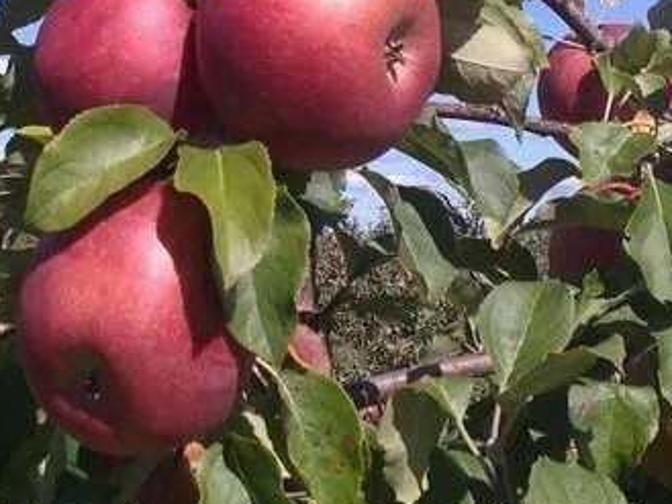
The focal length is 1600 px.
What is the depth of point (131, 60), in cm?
49.0
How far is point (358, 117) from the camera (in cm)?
48.1
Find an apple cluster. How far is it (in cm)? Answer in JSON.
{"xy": [240, 70], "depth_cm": 47.5}
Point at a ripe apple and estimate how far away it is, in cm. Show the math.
Position in the image: (129, 327)
Endpoints: (121, 192), (137, 456)
Size in the image = sqrt((137 - 121)^2 + (456 - 192)^2) = 264 px
Real size ≈ 7.9 cm
Depth = focal length * real size / size in the image = 1600 * 7.9 / 264 = 47.9 cm
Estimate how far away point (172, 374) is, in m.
0.474
